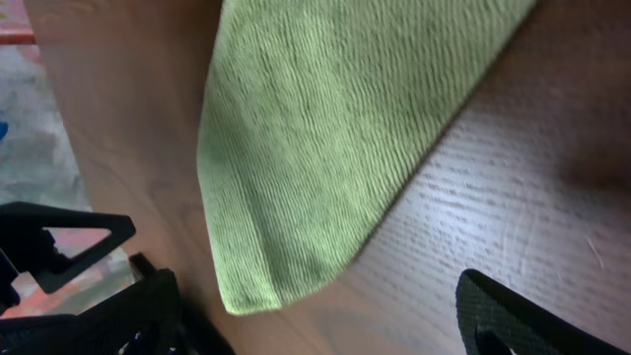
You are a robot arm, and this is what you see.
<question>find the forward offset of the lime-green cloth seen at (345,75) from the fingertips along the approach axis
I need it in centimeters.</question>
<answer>Roughly 5.0 centimeters ahead of the tips.</answer>
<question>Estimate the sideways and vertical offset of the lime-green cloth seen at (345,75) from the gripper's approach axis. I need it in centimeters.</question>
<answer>It's 1.2 centimeters to the right and 5.6 centimeters up.</answer>
